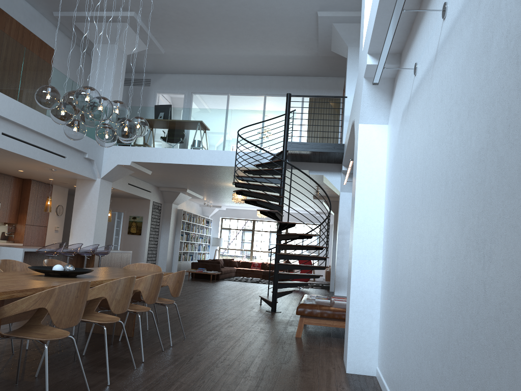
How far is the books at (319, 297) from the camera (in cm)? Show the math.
Endpoints: (310, 296), (327, 297)
True size ≈ 27.0 cm
Size in pixels = sqrt((327 - 310)^2 + (297 - 296)^2) = 17 px
Focal length ≈ 450 px
Depth = focal length * true size / size in pixels = 450 * 27.0 / 17 = 714.7 cm
